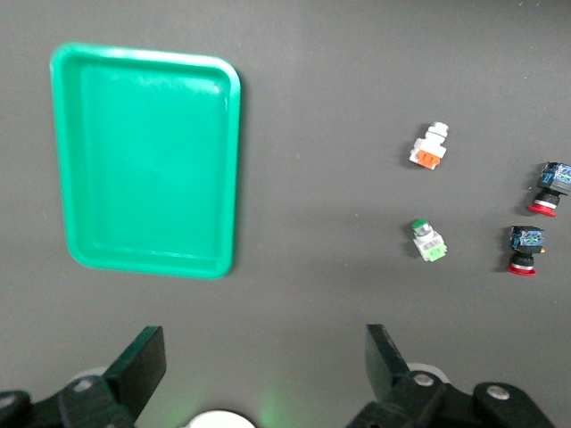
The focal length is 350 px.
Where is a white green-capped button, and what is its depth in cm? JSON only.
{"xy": [428, 242], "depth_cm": 53.2}
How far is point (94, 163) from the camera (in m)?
0.538
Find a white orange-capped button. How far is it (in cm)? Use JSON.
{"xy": [428, 148], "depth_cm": 49.4}
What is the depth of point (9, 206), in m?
0.562
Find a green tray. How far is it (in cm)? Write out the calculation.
Pixel: (147, 160)
Edges: (136, 271), (147, 51)
Size in the image = √((147 - 136)² + (271 - 51)²) = 220 px
Physical size ≈ 33.2 cm
Distance = focal length · physical size / size in the image = 350 · 33.2 / 220 = 52.8 cm
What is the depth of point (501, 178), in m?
0.530
